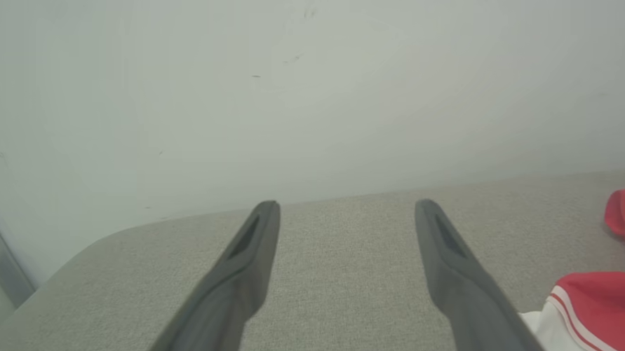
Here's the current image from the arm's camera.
Is the spot at (105,322) farther from the camera than the spot at (1,102)? Answer yes or no.
No.

Does the spot at (398,136) lie farther from the camera than the spot at (254,287)? Answer yes or no.
Yes.

I'd like the distance from the camera to the spot at (383,205). Use a full sentence.
Along the camera's viewing axis, the spot at (383,205) is 44.4 cm out.

